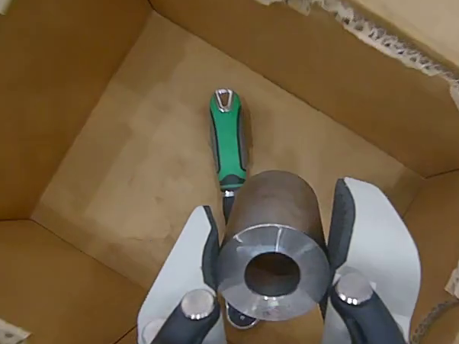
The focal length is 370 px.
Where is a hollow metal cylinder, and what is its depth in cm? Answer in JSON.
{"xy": [272, 264], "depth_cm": 11.1}
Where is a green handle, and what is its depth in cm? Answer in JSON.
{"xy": [225, 104], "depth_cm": 32.1}
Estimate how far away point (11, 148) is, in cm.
26.6
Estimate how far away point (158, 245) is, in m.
0.331
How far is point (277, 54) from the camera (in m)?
0.268
